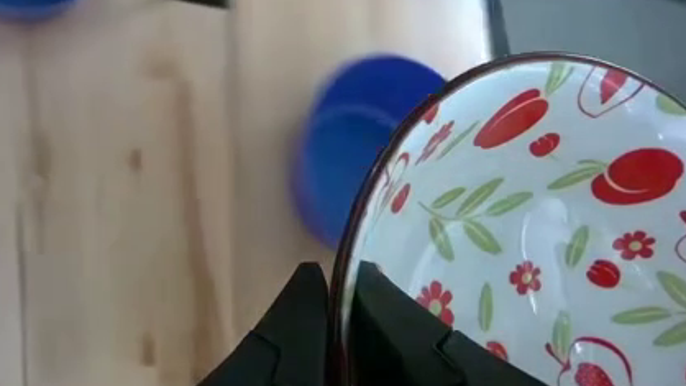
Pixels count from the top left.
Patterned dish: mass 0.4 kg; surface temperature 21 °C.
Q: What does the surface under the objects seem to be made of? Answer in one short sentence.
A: It seems to be made of light-coloured wood.
Q: Okay, the spot at pixel (38, 296) versus the spot at pixel (169, 206): which one's closer to the camera?
A: spot at pixel (38, 296)
Q: How much farther from the camera is the blue bowl near (355, 142) than the patterned bowl near (560, 240)? Give it in inches. Leave out the unit.
A: 6.8
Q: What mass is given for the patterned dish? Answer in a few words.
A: 0.4 kg
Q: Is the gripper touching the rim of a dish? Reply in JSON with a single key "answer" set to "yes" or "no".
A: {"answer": "yes"}
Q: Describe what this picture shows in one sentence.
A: A black gripper holds the dark rim of a white dish decorated with red fruit, flowers and green leaves, above a light wooden surface with blue containers on it.
